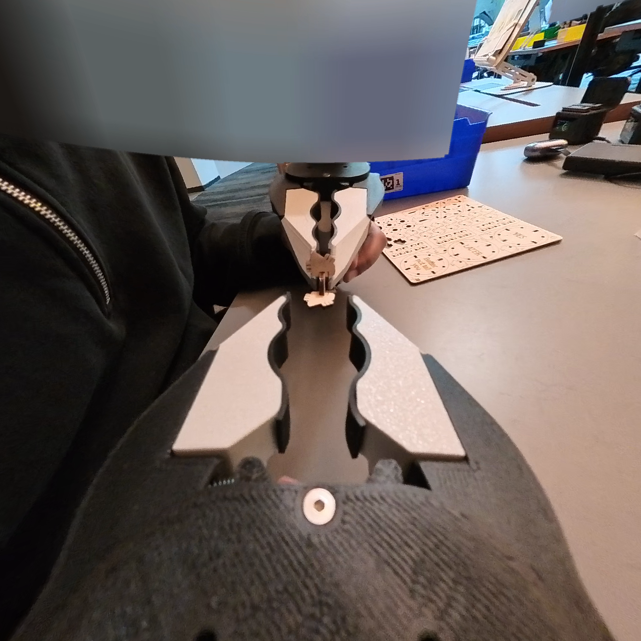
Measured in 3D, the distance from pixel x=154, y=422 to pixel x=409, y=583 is 6 centimetres.
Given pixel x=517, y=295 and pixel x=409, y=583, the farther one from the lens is pixel x=517, y=295.
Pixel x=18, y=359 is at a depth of 13 centimetres.
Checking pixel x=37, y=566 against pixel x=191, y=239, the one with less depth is pixel x=37, y=566.
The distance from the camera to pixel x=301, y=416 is 20 centimetres.
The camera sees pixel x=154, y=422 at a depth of 7 centimetres.
